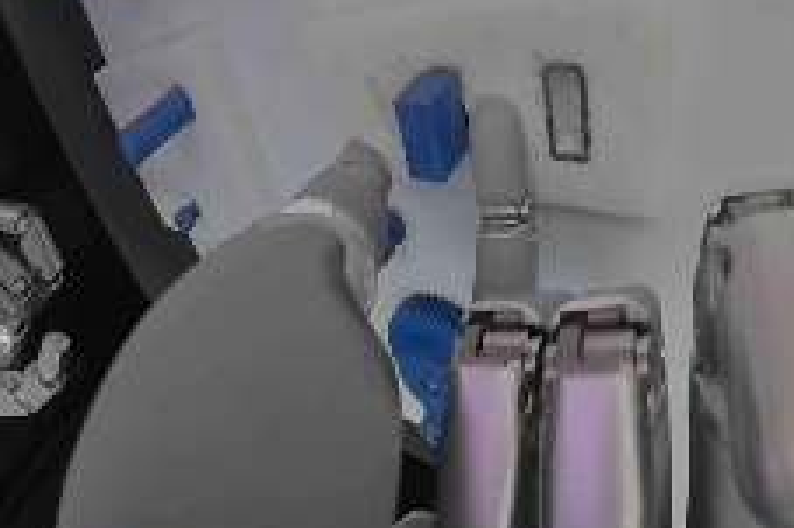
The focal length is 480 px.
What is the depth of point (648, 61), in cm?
9.7
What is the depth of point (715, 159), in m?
0.104
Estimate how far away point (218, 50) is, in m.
0.172
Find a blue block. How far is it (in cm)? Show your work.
Location: (431, 131)
Edges: (398, 132), (467, 120)
Size in pixels = sqrt((467 - 398)**2 + (132 - 120)**2) = 70 px
Real size ~ 1.9 cm
Depth = focal length * real size / size in pixels = 480 * 1.9 / 70 = 13.0 cm
